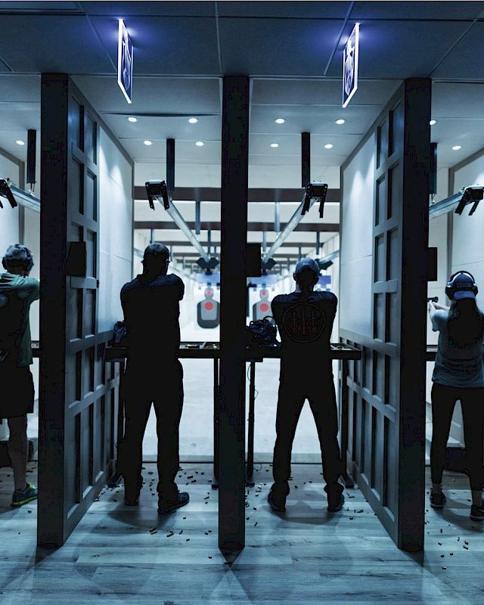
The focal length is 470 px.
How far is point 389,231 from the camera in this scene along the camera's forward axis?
2.82 m

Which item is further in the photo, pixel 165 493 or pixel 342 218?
pixel 342 218

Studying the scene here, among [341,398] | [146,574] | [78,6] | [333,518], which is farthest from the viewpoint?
[341,398]

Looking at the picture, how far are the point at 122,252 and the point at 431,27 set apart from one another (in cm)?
272

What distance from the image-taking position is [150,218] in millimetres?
7922

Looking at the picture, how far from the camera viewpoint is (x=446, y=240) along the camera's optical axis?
4.57 metres

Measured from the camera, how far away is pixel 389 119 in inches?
111

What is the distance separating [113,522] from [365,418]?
5.88 ft

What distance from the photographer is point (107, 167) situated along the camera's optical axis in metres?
3.41

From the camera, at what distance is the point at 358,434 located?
11.4 feet

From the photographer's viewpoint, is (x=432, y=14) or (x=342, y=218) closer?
(x=432, y=14)

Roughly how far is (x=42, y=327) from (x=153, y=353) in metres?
0.66

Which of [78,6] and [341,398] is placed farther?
[341,398]

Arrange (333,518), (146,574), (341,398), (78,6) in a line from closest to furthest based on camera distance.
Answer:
(78,6) < (146,574) < (333,518) < (341,398)

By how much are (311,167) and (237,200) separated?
220 centimetres

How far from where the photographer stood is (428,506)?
121 inches

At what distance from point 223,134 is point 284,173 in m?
2.39

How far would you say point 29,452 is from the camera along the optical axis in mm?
3799

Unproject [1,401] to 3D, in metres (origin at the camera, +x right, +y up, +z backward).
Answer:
(-1.49, -0.61, -2.92)

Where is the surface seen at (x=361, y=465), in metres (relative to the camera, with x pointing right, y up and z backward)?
(0.85, -1.16, -3.35)

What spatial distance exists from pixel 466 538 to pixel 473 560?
0.76 feet

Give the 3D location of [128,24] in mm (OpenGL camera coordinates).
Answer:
(-495, 1218, -2061)

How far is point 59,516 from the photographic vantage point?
2.54 m
